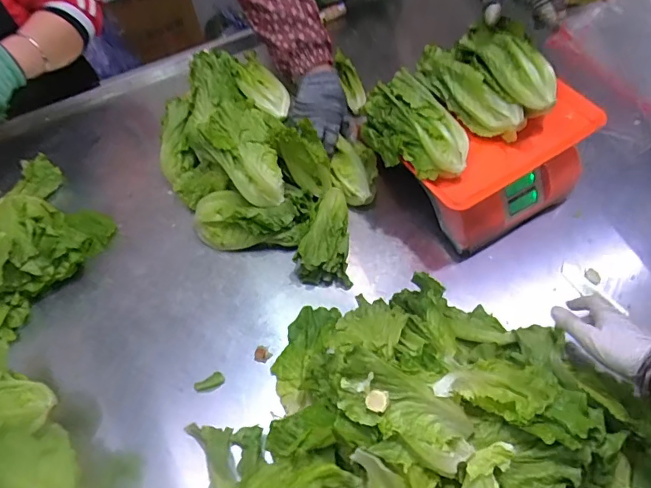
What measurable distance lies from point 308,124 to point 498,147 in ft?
0.900

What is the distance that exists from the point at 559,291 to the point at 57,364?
712mm

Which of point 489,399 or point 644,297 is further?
point 644,297

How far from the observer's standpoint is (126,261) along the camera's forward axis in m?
0.746

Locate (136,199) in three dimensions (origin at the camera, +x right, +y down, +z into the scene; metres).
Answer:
(-0.314, -0.073, 0.809)

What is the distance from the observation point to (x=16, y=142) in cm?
90.0

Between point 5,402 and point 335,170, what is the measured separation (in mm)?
535

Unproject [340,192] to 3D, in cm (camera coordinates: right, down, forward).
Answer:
(2.4, -8.0, 74.9)

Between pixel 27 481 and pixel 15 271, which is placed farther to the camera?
pixel 15 271

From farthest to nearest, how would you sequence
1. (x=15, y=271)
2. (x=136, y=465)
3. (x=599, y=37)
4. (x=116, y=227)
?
(x=599, y=37)
(x=116, y=227)
(x=15, y=271)
(x=136, y=465)

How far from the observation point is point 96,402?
649 mm

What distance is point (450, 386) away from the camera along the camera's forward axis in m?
0.483

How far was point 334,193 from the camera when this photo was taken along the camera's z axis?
0.742 m

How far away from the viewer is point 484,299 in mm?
717

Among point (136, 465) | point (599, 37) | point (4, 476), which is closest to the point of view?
point (4, 476)

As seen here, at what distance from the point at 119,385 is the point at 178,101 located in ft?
1.474

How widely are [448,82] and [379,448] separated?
507 millimetres

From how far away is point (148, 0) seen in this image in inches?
61.07

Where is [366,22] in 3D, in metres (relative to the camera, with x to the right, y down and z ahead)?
(0.086, -0.463, 1.013)

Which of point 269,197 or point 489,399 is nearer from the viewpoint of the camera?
point 489,399

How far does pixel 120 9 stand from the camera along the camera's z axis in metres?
1.554

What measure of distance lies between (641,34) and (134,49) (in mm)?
1475

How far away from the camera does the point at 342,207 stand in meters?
0.738
